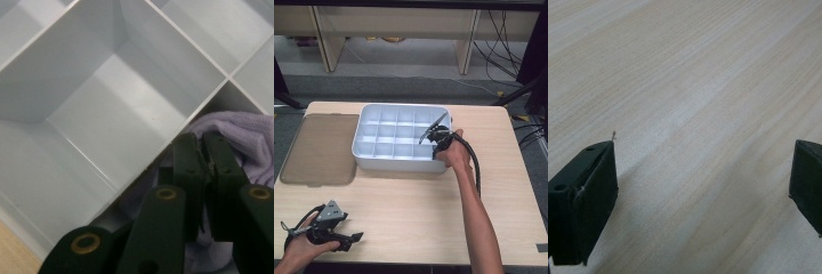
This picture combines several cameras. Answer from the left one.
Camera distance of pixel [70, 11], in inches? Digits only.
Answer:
3.8
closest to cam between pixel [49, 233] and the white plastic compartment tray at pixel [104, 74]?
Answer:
pixel [49, 233]
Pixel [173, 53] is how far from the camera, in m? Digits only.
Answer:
0.113
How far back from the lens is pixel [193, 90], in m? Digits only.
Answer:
0.130
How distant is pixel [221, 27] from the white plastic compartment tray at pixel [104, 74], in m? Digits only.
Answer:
0.077
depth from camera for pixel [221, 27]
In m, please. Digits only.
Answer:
0.146
